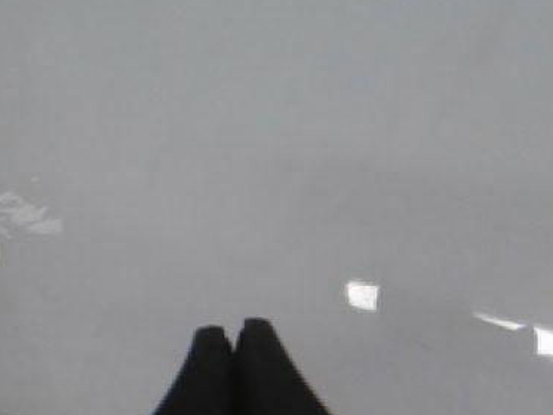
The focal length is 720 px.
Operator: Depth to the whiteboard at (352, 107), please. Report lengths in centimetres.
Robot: about 32.3 cm
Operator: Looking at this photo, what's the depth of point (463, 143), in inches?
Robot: about 12.3 in
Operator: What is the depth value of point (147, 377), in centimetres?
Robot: about 34.0 cm
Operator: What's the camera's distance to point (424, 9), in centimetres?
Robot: about 31.8 cm
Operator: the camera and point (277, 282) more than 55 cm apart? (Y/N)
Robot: N
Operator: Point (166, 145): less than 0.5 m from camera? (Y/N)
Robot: Y
